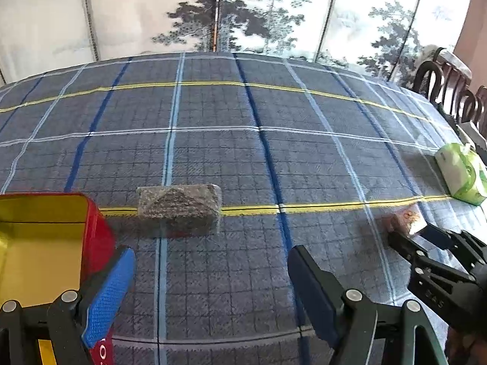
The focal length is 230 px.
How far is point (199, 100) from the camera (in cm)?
29.8
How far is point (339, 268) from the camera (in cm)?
16.9
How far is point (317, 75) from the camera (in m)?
0.386
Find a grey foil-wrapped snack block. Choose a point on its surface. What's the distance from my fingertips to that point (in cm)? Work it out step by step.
Where the fingertips would meet: at (211, 246), depth ≈ 13.1 cm
Grey foil-wrapped snack block: at (179, 209), depth ≈ 15.9 cm
Forward = object depth − fingertip depth = 15.9 − 13.1 = 2.8 cm
Right of the fingertips ≈ -2.2 cm
Down from the fingertips ≈ -1.8 cm
Straight-line distance = √(forward² + right² + down²) = √(2.8² + (-2.2)² + (-1.8)²) = 4.0 cm
